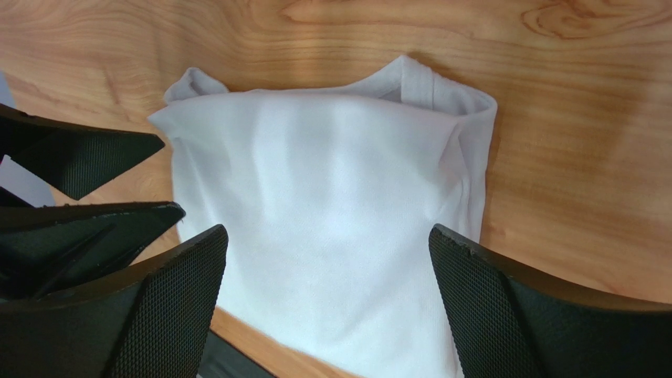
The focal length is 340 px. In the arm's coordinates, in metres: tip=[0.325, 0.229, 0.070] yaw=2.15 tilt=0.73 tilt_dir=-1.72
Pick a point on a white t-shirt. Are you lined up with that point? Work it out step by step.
White t-shirt: pixel (331, 181)
Going straight down, the gripper lands at: (375, 192)
Offset right in the image: about -0.027 m
Offset up in the image: about 0.001 m
Image right, in the arm's axes = (cos(yaw), sin(yaw)) = (cos(2.15), sin(2.15)) = (-0.547, 0.837)
Image up, in the arm's axes = (-sin(yaw), cos(yaw)) = (-0.837, -0.547)
Move = offset right * image right + offset up * image up = -0.027 * (-0.547, 0.837) + 0.001 * (-0.837, -0.547) = (0.014, -0.023) m
Goal = tip + move = (0.325, 0.229) + (0.014, -0.023) = (0.339, 0.206) m
Distance to move = sqrt(0.014^2 + (-0.023)^2) = 0.027 m
Lined up (within 0.02 m)? 0.027 >= 0.02, so no
